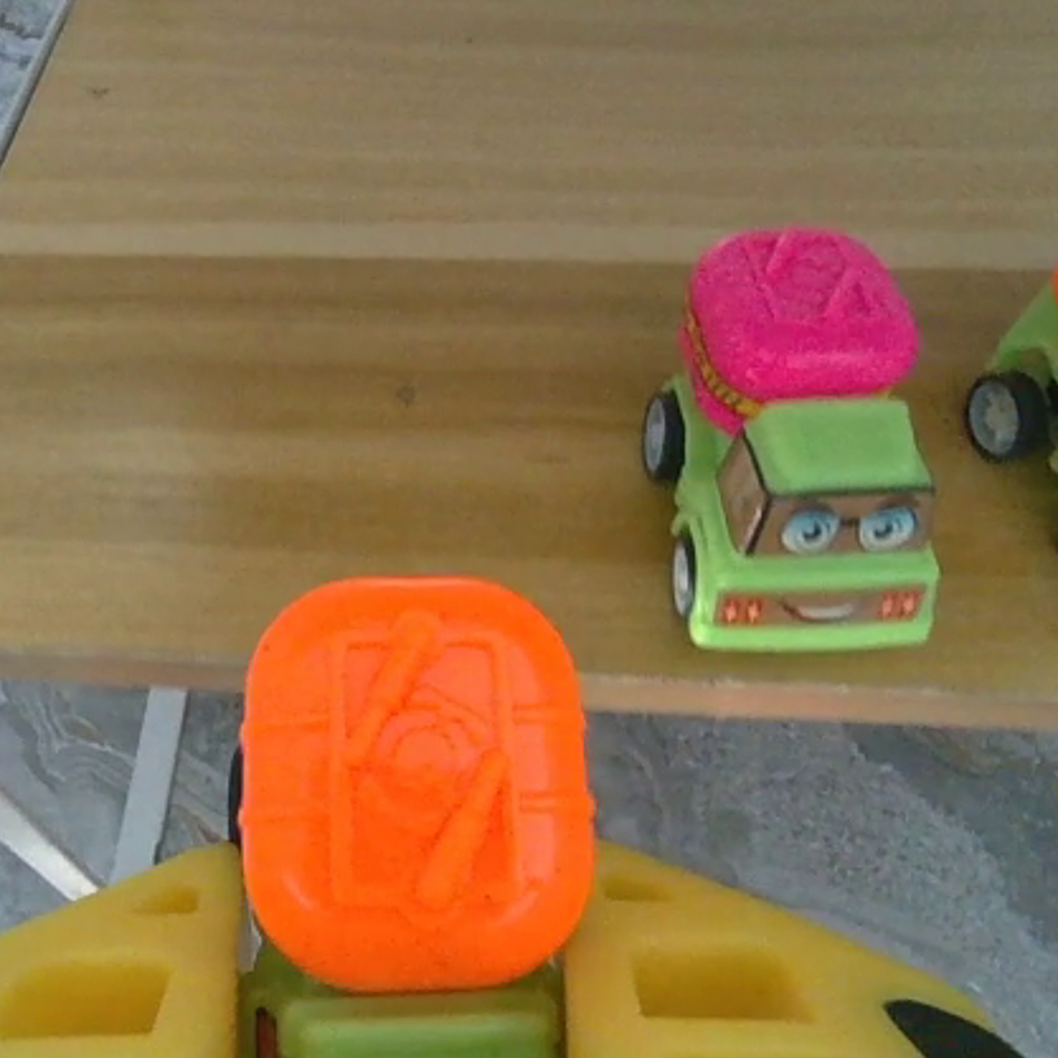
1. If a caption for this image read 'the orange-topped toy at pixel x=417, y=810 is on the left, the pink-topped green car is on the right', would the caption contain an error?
No
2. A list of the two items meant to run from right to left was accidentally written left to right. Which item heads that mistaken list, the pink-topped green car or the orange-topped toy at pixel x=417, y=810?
The orange-topped toy
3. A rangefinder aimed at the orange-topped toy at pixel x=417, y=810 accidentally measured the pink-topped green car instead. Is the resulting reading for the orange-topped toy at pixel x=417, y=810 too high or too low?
Too high
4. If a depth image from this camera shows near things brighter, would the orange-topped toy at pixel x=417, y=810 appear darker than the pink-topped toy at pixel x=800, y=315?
No
